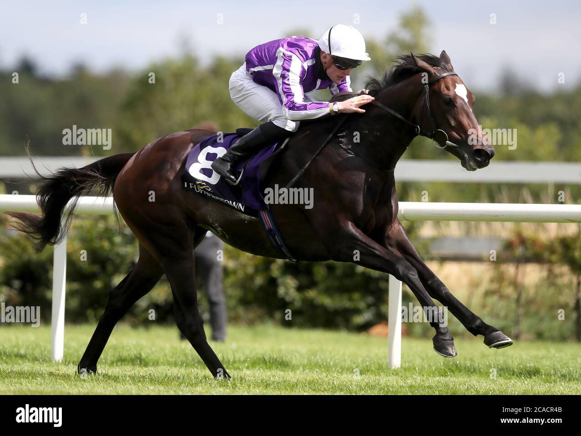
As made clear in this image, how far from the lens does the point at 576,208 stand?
10.1 meters

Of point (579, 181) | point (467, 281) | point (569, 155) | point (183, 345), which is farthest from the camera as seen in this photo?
point (569, 155)

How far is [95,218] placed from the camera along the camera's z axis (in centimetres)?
1842

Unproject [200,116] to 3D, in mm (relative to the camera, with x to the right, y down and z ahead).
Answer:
(-3508, -3943, 57590)

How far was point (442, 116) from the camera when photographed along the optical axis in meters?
8.53

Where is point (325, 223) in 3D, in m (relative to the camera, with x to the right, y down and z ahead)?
(0.21, 0.03, 8.82)

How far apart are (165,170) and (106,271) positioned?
8373 millimetres

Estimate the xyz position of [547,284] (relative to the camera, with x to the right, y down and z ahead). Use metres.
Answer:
(2.98, 0.77, 17.18)

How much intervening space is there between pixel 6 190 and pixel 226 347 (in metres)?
7.95

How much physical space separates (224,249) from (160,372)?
7976 mm

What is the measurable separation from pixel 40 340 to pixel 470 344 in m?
5.05

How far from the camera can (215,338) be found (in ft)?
52.8

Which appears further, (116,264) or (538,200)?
(538,200)

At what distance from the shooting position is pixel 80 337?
1504 cm

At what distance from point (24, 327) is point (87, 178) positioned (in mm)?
8438

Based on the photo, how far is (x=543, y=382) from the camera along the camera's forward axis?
32.1 ft

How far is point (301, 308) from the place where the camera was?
60.3 feet

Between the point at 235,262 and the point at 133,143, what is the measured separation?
115 ft

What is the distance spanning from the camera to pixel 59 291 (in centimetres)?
1119

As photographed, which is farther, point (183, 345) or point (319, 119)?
point (183, 345)

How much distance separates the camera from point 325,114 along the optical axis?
894 centimetres

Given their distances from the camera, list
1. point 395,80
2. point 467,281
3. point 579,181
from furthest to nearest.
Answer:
point 579,181 → point 467,281 → point 395,80

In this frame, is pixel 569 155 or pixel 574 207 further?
pixel 569 155
